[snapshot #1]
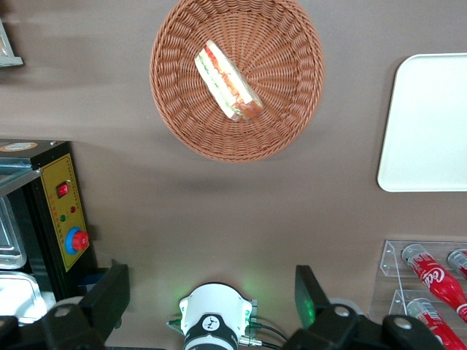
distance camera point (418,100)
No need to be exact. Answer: 21 inches, roughly.
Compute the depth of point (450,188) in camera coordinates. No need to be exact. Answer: I'd say 23 inches.
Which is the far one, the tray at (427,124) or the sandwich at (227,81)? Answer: Farther: the tray
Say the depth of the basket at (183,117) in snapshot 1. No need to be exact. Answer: I'd say 21 inches.
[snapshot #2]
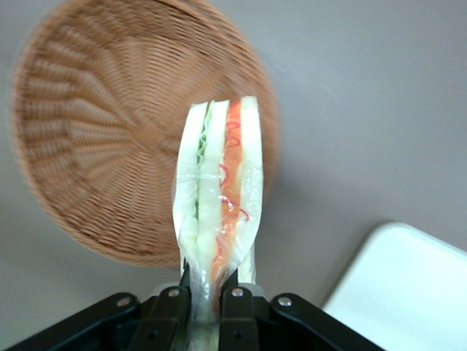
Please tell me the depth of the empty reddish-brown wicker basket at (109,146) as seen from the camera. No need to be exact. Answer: Estimated at 14 inches.
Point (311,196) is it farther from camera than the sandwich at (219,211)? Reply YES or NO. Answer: YES
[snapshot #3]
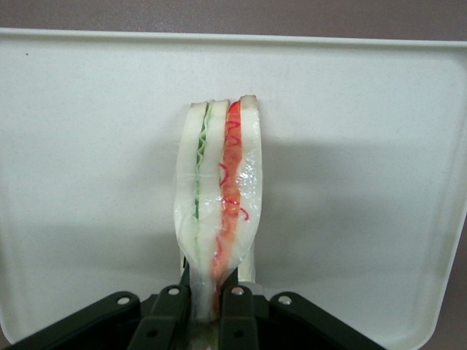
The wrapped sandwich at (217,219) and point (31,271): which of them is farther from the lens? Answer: Point (31,271) is the more distant one.
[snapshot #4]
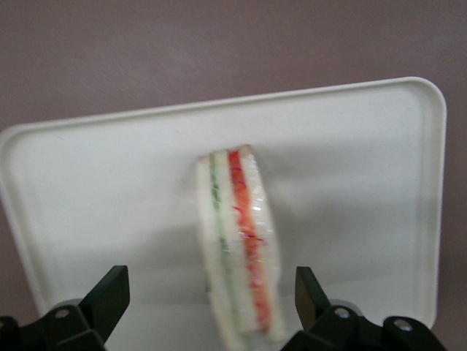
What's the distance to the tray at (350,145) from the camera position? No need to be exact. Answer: 10 inches from the camera.
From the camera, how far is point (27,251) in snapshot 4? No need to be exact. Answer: Roughly 10 inches.
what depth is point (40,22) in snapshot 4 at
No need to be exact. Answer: Maybe 9 inches.
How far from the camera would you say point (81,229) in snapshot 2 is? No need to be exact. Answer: Roughly 13 inches from the viewpoint.
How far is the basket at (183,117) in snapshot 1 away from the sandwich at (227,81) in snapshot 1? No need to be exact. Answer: Close to 5 inches.
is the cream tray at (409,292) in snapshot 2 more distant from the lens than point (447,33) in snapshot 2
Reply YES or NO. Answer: YES
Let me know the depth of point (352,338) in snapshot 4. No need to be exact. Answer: The camera is 4 inches from point (352,338) in snapshot 4.
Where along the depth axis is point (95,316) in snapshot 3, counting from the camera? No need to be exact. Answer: Somewhere near 4 inches.
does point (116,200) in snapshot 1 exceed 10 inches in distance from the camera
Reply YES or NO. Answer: YES
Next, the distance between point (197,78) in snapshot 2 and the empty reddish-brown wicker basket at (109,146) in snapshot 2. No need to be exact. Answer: Around 5 inches.
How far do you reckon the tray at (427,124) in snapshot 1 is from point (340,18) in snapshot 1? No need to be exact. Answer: Roughly 10 inches.
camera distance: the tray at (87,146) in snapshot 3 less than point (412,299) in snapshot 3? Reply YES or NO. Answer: YES
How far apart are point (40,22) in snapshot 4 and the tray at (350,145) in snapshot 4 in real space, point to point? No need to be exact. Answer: Around 11 inches, point to point.
